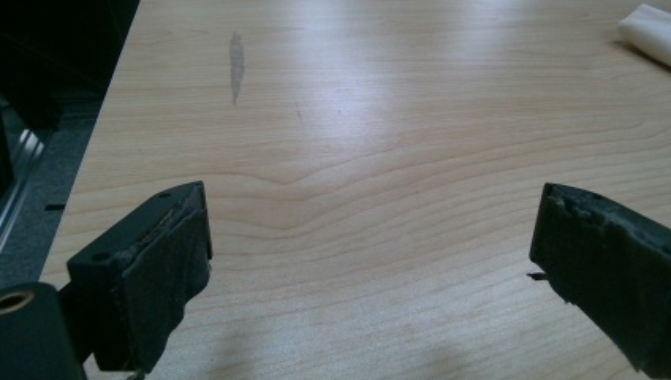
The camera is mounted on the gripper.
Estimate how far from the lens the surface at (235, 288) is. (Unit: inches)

4.8 in, roughly.

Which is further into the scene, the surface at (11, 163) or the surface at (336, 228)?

The surface at (11, 163).

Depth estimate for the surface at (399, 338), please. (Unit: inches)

It's roughly 4.5 in from the lens.

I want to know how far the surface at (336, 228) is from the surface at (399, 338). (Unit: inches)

Just about 1.9 in.

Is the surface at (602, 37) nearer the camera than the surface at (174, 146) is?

no

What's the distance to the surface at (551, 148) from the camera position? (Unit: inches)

That's 7.4 in.

